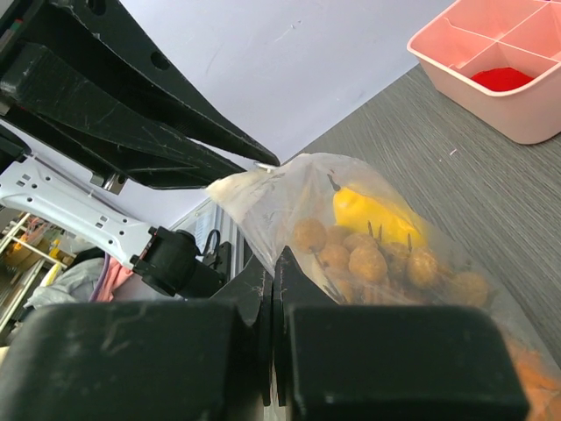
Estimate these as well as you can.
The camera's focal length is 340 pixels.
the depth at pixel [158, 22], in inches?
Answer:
23.2 inches or so.
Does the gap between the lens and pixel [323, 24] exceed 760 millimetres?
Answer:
no
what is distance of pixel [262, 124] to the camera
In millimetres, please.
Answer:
Maybe 721 millimetres.
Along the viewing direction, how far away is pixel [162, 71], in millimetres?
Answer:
Pixel [162, 71] sits about 165 millimetres away.
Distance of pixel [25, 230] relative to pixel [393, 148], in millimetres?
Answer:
About 4295 millimetres, straight-line.
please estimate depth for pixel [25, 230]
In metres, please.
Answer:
Close to 3.645 metres.
